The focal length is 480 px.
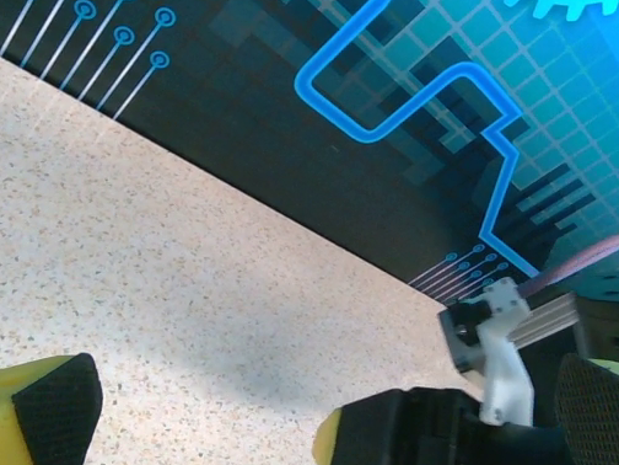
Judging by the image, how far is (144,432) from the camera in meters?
0.34

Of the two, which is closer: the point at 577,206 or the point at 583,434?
the point at 583,434

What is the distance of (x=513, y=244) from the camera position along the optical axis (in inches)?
28.53

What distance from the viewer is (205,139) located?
52.9 centimetres

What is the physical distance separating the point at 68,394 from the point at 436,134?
0.52m

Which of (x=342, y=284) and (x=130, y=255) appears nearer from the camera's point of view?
(x=130, y=255)

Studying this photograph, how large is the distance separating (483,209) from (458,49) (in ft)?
0.84

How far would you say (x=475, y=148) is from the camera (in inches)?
22.63

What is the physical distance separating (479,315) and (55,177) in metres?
0.35

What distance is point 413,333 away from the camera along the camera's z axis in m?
0.70

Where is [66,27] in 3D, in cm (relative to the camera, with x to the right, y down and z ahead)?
(-21.8, -18.3, 42.2)

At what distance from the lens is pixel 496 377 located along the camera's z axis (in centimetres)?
25.4

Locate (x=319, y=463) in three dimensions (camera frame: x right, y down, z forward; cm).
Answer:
(0.6, 12.6, 26.8)

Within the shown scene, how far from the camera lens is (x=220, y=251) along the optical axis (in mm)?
500

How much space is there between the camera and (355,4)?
0.43 meters

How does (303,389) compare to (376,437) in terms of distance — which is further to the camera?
(303,389)

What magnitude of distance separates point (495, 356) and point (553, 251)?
569mm

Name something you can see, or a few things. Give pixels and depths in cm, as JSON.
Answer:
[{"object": "dark patterned back wall", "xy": [294, 99], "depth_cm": 50.0}]
